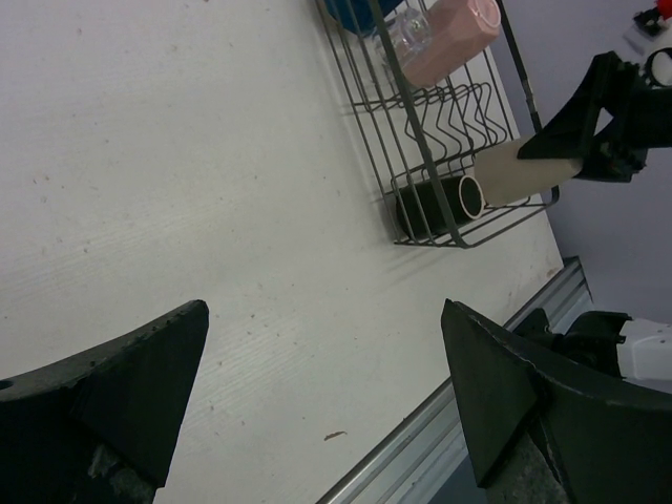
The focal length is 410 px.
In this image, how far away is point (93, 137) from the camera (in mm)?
318

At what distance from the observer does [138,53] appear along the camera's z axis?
349 millimetres

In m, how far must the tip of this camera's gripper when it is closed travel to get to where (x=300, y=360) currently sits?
0.267

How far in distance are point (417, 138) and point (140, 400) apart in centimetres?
37.1

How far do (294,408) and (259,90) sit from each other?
0.319 metres

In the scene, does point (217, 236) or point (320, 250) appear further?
point (320, 250)

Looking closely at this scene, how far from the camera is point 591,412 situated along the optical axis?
2.40 inches

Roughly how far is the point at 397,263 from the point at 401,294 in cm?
3.9

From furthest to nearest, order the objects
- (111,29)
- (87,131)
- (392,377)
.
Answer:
(392,377) → (111,29) → (87,131)

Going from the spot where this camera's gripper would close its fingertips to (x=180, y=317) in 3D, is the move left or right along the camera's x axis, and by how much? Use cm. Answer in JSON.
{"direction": "left", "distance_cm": 4.0}

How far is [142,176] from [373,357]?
11.56 inches

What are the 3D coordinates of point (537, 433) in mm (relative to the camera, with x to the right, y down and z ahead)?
(37, 34, 78)

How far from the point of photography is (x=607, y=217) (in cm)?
73.9

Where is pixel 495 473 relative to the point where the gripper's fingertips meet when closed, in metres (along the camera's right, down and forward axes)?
(0.045, 0.028, -0.050)

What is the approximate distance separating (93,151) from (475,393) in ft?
1.087

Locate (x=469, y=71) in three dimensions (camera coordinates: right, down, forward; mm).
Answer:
(211, -304, 674)

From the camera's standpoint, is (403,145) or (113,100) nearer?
(113,100)

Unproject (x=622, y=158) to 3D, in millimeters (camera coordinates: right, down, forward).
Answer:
(292, -101, 422)

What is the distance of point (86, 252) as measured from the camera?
304 mm

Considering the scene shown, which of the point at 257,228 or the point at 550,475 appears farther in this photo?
the point at 257,228

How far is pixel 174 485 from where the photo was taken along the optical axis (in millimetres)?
316

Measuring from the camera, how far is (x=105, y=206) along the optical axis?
316 millimetres

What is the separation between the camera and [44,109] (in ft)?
0.988

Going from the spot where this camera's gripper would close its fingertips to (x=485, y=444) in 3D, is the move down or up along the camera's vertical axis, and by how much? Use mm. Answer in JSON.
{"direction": "down", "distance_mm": 24}

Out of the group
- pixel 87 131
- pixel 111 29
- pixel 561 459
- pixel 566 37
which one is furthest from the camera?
pixel 566 37

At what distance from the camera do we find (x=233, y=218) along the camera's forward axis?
38.0cm

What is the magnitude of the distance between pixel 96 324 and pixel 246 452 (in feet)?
0.539
